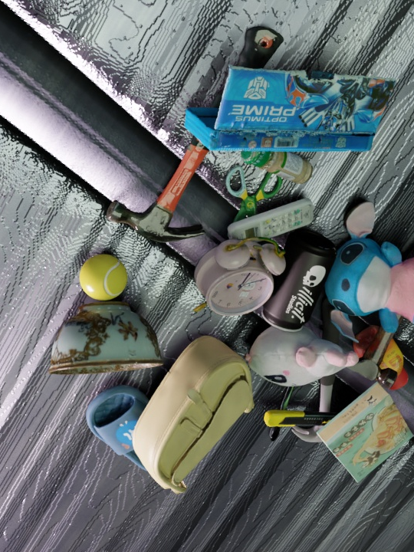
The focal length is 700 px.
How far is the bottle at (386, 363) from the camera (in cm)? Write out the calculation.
Edges: (359, 332), (407, 382)
True size ≈ 12.4 cm
Apparent size = √((407 − 359)² + (382 − 332)²) = 69 px
Depth = focal length × true size ÷ apparent size = 700 × 12.4 ÷ 69 = 125.8 cm
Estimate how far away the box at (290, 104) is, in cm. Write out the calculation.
Edges: (187, 108), (386, 111)
True size ≈ 25.6 cm
Apparent size = √((386 − 187)² + (111 − 108)²) = 199 px
Depth = focal length × true size ÷ apparent size = 700 × 25.6 ÷ 199 = 90.1 cm
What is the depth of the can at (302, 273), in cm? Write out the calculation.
Edges: (316, 232), (280, 329)
True size ≈ 16.1 cm
Apparent size = √((316 − 280)² + (329 − 232)²) = 103 px
Depth = focal length × true size ÷ apparent size = 700 × 16.1 ÷ 103 = 109.4 cm
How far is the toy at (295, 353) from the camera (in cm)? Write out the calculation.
Edges: (246, 355), (358, 359)
True size ≈ 18.1 cm
Apparent size = √((358 − 246)² + (359 − 355)²) = 112 px
Depth = focal length × true size ÷ apparent size = 700 × 18.1 ÷ 112 = 113.1 cm
